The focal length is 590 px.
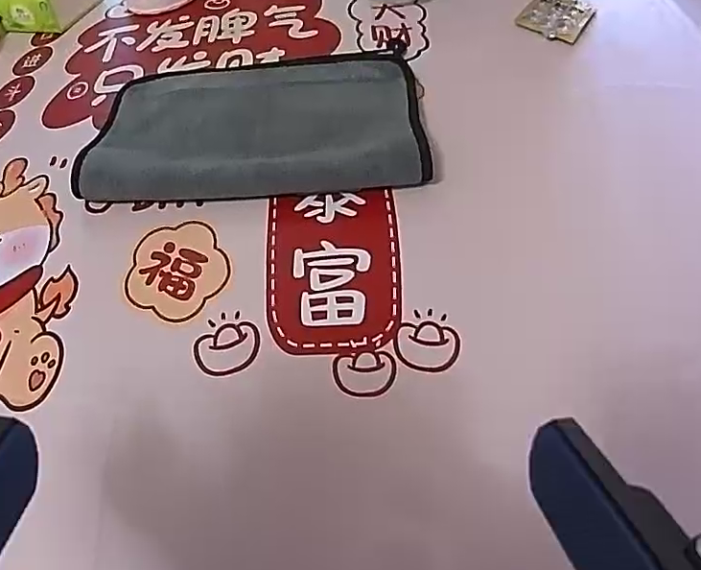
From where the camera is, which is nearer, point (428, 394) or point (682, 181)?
point (428, 394)

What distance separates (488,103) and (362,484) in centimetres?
36.2

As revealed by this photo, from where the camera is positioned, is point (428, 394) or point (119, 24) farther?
point (119, 24)

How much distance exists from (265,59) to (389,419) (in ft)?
1.342

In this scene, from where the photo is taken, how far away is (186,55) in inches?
23.52

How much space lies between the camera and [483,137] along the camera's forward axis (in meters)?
0.493

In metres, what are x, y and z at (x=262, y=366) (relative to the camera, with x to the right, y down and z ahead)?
(-0.057, 0.053, 0.379)

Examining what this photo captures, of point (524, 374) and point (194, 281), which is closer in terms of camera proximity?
point (524, 374)

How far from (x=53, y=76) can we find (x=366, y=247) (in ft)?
1.505

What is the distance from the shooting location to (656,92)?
20.75 inches

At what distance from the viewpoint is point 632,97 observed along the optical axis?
1.716ft

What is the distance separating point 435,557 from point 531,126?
37.1 cm

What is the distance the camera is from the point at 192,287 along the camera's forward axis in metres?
0.417

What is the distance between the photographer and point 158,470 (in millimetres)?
338

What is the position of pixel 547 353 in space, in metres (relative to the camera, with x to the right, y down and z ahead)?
(0.131, 0.046, 0.373)

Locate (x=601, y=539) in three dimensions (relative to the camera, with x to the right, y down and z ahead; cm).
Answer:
(4.4, 4.4, 8.7)

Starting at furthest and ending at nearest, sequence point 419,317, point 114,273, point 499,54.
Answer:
1. point 499,54
2. point 114,273
3. point 419,317

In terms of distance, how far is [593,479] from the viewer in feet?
0.306

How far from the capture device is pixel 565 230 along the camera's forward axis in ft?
1.414

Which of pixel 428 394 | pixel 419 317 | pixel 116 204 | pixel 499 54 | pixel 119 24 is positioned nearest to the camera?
pixel 428 394

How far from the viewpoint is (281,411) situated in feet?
1.180

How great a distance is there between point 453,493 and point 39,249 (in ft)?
1.233

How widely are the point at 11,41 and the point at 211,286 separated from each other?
0.562 metres
